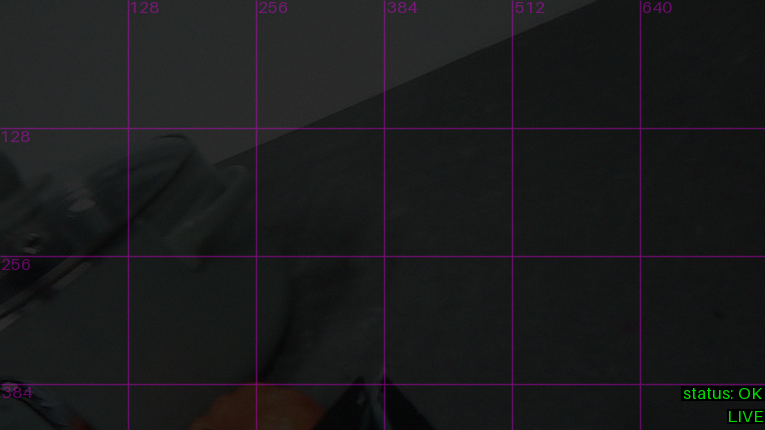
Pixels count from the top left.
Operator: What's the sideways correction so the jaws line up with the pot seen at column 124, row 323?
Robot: I need to move sideways to line up with the pot seen at column 124, row 323, and the move is 12.8cm left.
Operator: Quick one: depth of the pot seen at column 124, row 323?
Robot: The distance between the lens and the pot seen at column 124, row 323 is 29.5cm.
